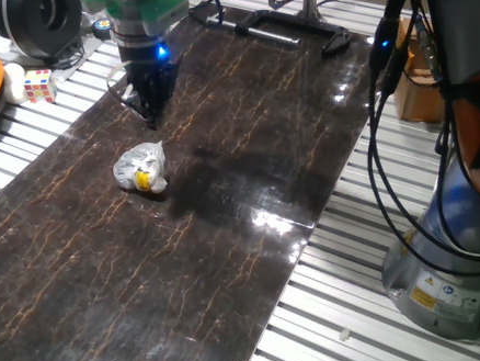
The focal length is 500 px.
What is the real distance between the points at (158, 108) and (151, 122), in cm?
2.7
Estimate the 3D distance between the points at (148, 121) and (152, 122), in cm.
0.8
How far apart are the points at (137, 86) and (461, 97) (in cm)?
47.9
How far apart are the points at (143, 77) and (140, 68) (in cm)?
2.6
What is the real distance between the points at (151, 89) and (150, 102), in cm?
2.7
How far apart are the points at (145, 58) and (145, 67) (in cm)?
1.5
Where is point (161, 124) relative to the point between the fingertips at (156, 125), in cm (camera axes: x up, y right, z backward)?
0.1, 1.0, 0.3
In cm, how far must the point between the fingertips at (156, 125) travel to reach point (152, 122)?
2.4
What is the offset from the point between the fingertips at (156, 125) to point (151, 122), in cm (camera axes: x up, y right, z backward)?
0.2, -0.3, 2.7
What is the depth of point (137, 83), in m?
0.78
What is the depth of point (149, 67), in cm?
76.2
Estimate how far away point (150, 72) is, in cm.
76.9
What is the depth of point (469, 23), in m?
0.46
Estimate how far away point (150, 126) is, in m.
0.87
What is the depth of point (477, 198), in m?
0.52
